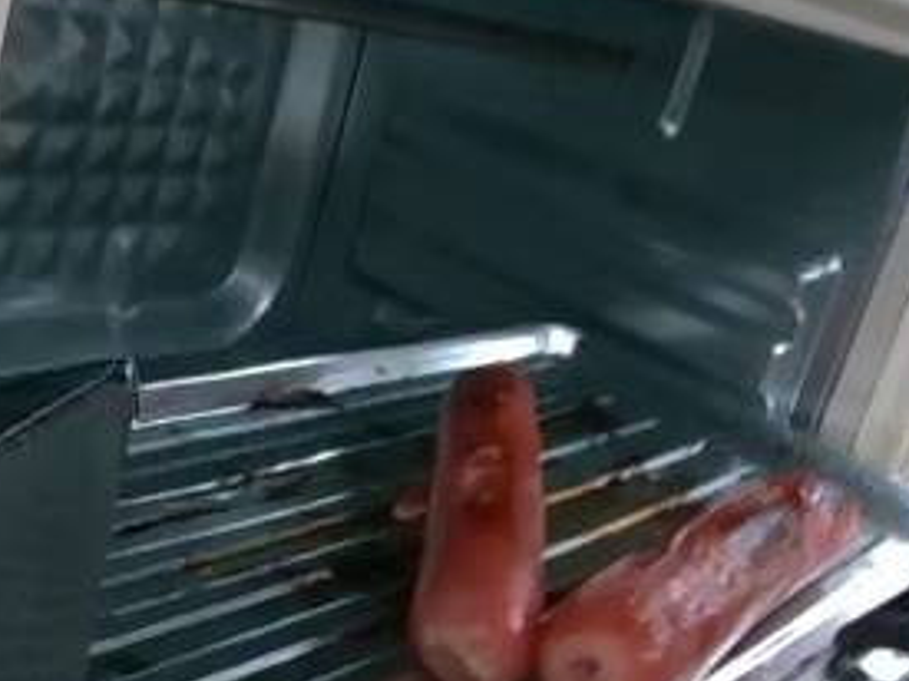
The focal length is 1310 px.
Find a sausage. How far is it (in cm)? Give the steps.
Location: (632, 639)
Endpoints: (658, 550), (736, 640)
Apparent size = √((736 - 658)² + (640 - 550)²) = 119 px
Physical size ≈ 2.2 cm
Distance from the camera = focal length · physical size / apparent size = 1310 · 2.2 / 119 = 24.2 cm
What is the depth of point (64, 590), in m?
0.09
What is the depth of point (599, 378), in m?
0.41
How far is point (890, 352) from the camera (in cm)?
36.3
